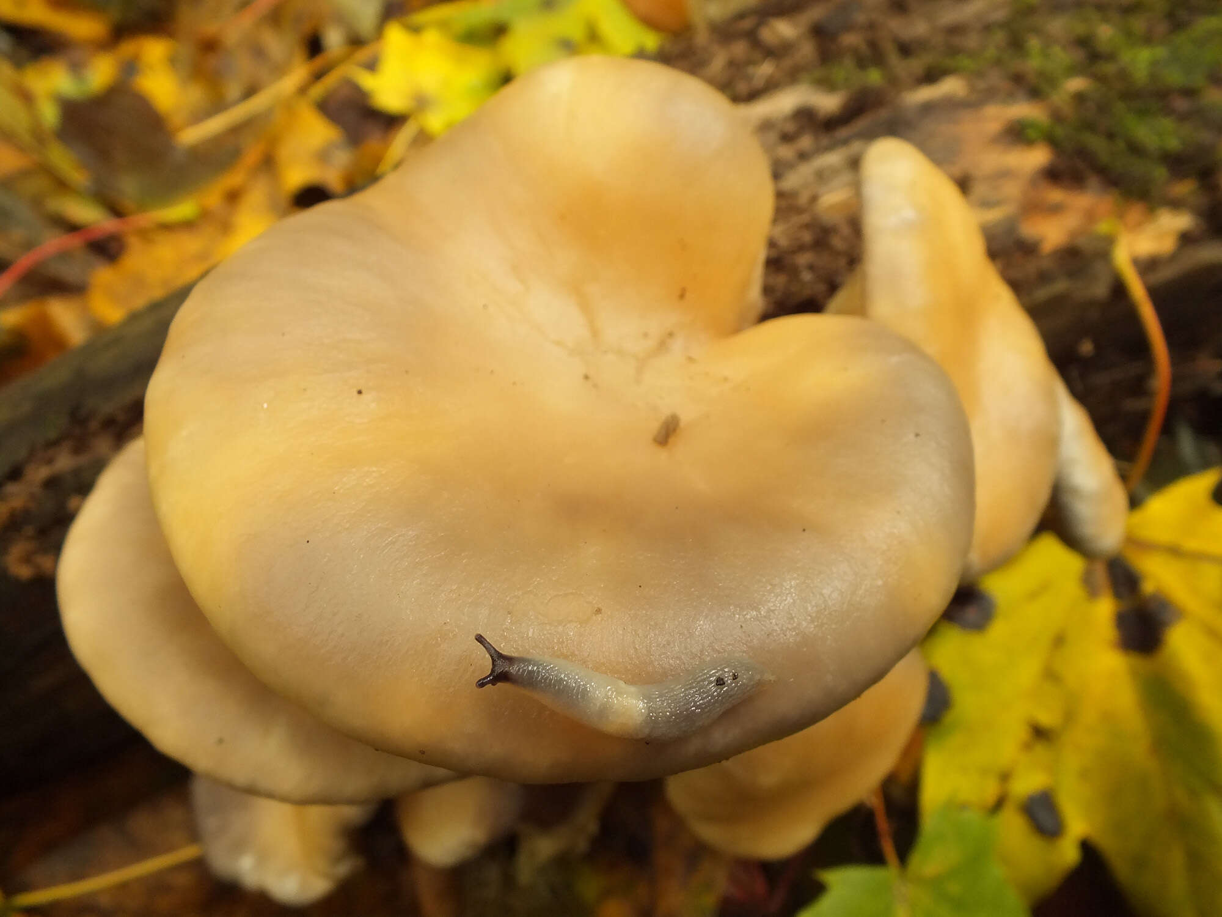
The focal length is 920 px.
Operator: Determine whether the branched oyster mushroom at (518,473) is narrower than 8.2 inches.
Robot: yes
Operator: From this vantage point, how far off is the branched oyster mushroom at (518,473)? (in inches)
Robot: 3 inches
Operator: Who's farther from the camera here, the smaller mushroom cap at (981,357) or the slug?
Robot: the smaller mushroom cap
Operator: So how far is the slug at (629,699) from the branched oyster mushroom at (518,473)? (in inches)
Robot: 1 inch
